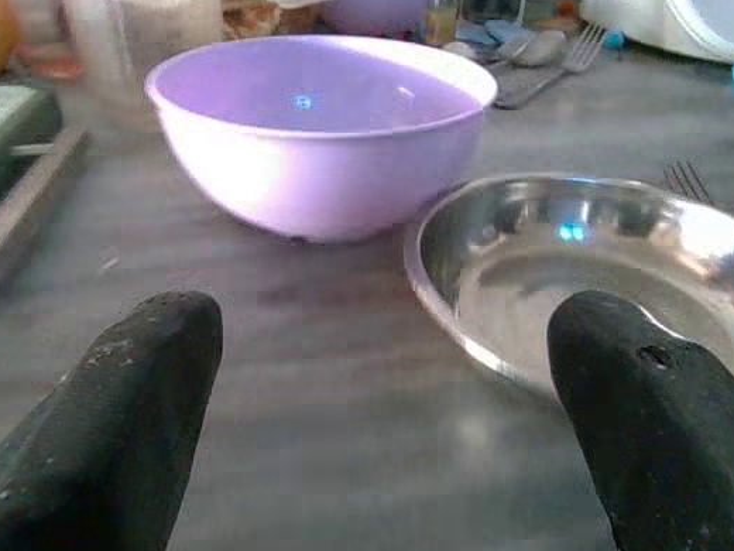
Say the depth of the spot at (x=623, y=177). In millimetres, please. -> Its depth is about 307 millimetres.
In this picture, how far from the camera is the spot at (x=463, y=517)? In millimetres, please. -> Close to 140 millimetres.
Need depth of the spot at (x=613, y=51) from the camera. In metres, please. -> Maybe 0.526 metres.
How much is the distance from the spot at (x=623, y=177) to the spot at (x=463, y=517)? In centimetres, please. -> They're about 22.9 centimetres apart.
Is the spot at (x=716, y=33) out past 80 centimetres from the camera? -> nope
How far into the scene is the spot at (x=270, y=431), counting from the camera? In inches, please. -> It's about 6.2 inches away.
